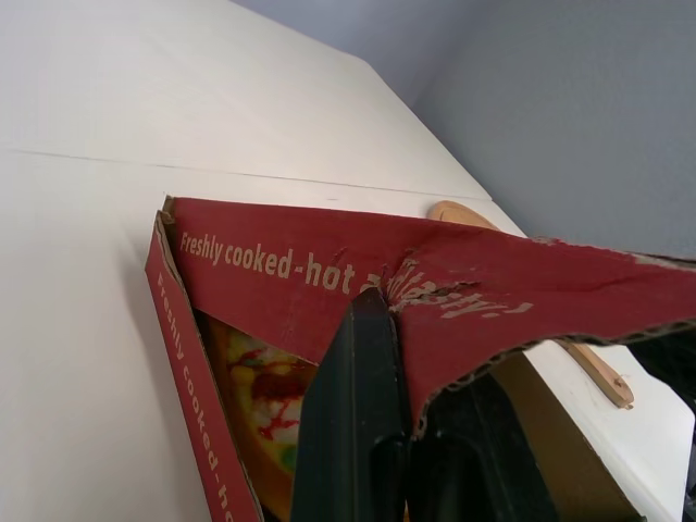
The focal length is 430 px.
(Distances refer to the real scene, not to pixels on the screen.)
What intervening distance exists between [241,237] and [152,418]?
0.298 ft

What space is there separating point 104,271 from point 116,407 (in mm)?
72

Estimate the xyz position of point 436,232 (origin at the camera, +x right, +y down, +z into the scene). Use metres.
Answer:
(0.019, -0.007, 0.096)

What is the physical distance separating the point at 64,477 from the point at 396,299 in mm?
142

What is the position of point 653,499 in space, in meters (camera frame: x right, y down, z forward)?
(0.254, 0.201, 0.367)

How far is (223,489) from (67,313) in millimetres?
103

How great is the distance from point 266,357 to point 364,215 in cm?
12.3

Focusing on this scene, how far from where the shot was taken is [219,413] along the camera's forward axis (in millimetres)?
157

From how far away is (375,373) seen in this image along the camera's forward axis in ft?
0.210

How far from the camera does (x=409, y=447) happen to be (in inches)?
2.33

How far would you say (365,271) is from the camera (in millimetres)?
107

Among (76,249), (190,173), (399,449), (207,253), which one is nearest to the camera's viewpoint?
(399,449)

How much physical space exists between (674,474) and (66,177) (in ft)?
1.854

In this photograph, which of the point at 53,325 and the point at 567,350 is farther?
the point at 567,350

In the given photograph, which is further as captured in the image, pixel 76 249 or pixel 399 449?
pixel 76 249

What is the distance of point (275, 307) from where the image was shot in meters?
0.130

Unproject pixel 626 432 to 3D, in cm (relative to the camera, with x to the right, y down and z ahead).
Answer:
(26.8, 16.6, 42.1)

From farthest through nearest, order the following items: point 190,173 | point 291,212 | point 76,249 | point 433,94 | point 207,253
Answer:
1. point 433,94
2. point 190,173
3. point 76,249
4. point 207,253
5. point 291,212

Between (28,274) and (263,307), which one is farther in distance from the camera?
(28,274)

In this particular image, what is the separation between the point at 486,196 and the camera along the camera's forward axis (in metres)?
0.732

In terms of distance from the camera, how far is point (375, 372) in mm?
64

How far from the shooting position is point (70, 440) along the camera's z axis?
15.6cm

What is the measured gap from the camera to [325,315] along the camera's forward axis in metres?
0.115
